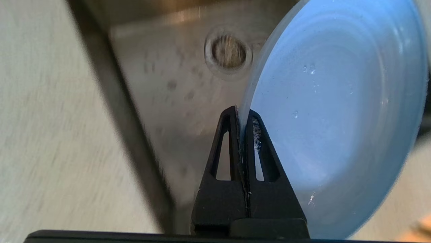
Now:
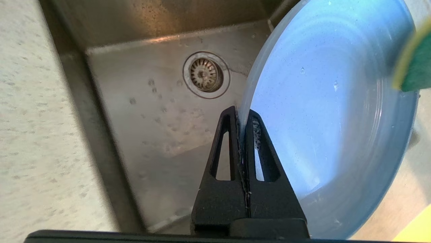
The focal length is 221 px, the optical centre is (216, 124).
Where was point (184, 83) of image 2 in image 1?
[205, 63]
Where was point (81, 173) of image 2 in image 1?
[114, 163]
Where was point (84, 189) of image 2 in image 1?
[117, 177]
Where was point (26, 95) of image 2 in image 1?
[60, 89]
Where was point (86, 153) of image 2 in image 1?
[117, 144]
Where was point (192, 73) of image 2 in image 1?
[214, 51]
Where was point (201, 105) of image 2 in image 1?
[222, 85]
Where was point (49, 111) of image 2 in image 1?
[81, 105]
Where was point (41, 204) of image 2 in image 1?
[82, 190]
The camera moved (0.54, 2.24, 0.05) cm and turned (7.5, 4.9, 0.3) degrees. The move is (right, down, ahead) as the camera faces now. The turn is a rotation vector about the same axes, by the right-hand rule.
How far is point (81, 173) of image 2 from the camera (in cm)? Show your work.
Match in image 1: (114, 163)
Lens distortion: small
Without the rotation = (114, 163) rotated by (-7.5, -4.9, -0.3) degrees = (86, 197)
Disparity in y = 197 - 173 = 24 px
Pixels from centre = 197 - 124 = 73 px
Depth = (focal length · move down - pixels from centre · move ahead) / disparity = (221 · 2.24 - 73 · 0.05) / 24 = (495.04 - 3.65) / 24 = 491.39 / 24 = 20.5 cm
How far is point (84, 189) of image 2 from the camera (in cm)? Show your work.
Match in image 1: (117, 177)
Lens distortion: small
Without the rotation = (117, 177) rotated by (-7.5, -4.9, -0.3) degrees = (89, 213)
Disparity in y = 213 - 189 = 24 px
Pixels from centre = 213 - 124 = 89 px
Depth = (focal length · move down - pixels from centre · move ahead) / disparity = (221 · 2.24 - 89 · 0.05) / 24 = (495.04 - 4.45) / 24 = 490.59 / 24 = 20.4 cm
